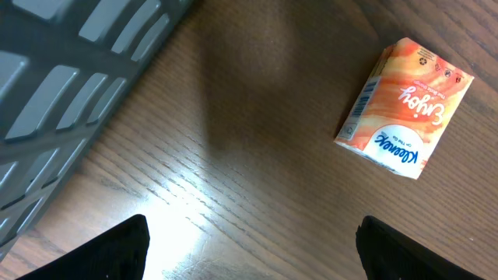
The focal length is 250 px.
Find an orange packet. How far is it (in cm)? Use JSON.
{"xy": [415, 88], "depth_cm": 15.3}
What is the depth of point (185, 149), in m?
0.178
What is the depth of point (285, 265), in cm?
18.9
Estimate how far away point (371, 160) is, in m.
0.171
